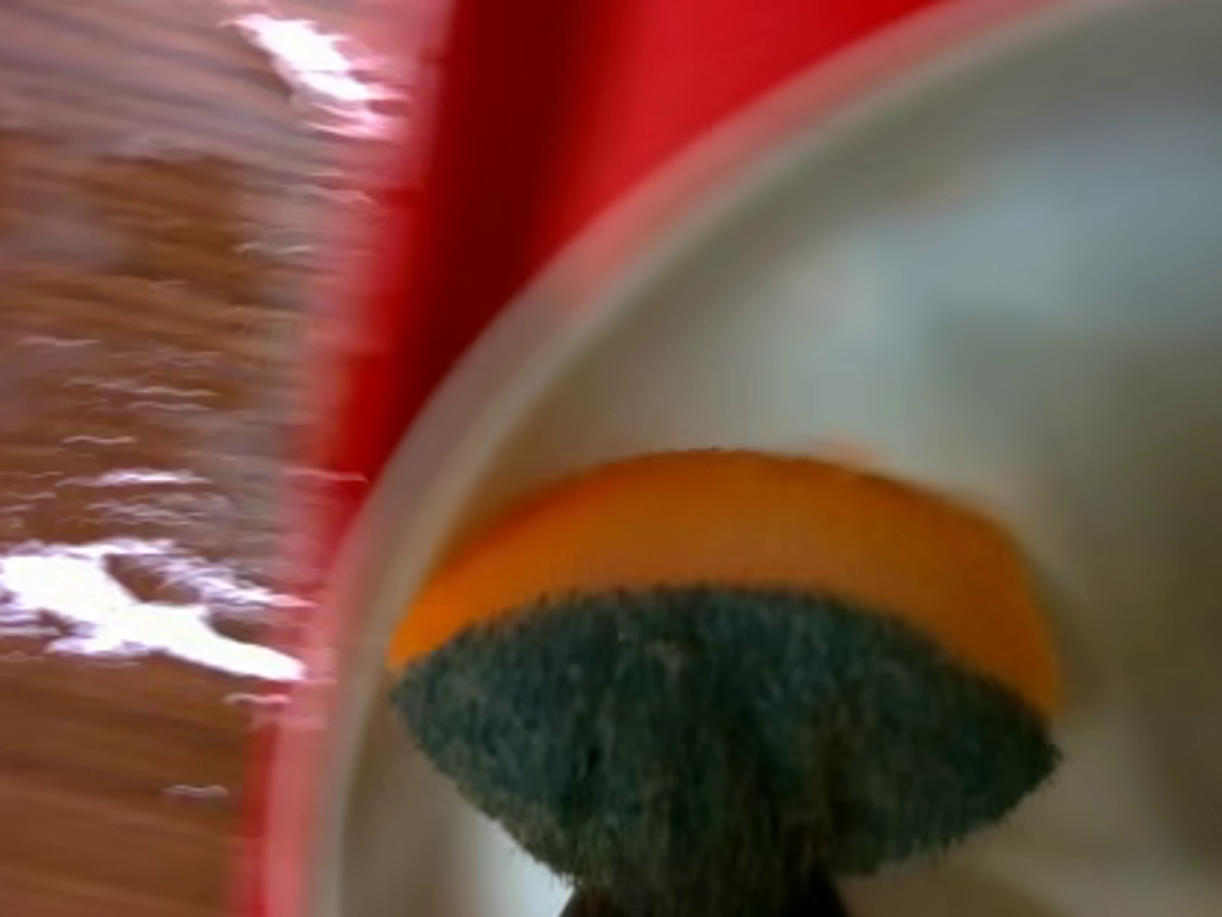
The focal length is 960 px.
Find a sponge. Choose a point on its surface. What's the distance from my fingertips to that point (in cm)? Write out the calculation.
Where the fingertips would meet: pixel (704, 860), depth ≈ 9.5 cm
Sponge: pixel (722, 657), depth ≈ 8.7 cm
Ahead = object depth - fingertip depth = 8.7 - 9.5 = -0.8 cm
Right of the fingertips ≈ 0.2 cm
Down from the fingertips ≈ -2.1 cm
Total distance = sqrt(ahead^2 + right^2 + down^2) = sqrt((-0.8)^2 + 0.2^2 + (-2.1)^2) = 2.3 cm
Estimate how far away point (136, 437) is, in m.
0.101
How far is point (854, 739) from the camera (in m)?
0.089
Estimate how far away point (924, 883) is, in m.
0.110
